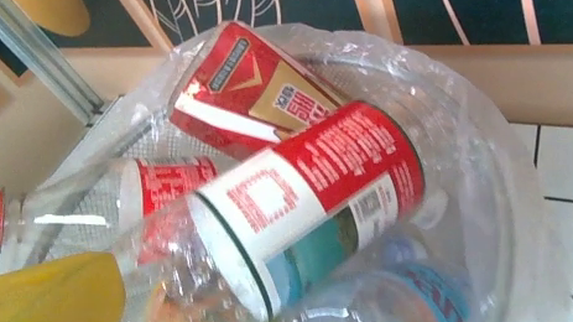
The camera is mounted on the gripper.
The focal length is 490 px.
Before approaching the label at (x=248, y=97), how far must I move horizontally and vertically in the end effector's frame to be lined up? Left 5.7 cm; down 4.7 cm.
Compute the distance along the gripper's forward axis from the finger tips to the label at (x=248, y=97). 17.0 cm.
